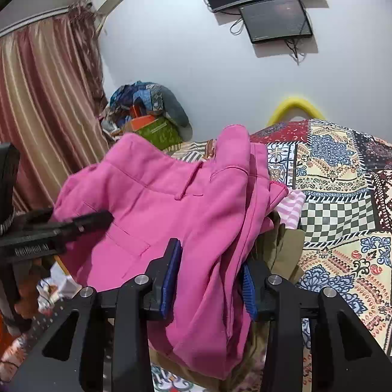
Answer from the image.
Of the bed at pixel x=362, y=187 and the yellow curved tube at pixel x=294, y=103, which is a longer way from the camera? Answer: The yellow curved tube
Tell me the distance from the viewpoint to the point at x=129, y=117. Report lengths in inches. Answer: Approximately 55.6 inches
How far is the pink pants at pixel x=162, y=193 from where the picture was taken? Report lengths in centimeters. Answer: Approximately 17.9 centimeters
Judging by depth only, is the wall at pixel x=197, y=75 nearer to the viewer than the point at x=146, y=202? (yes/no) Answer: No
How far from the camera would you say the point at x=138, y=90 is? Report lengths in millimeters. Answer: Approximately 1279 millimeters
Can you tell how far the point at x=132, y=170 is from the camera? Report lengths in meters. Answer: Approximately 0.190 meters
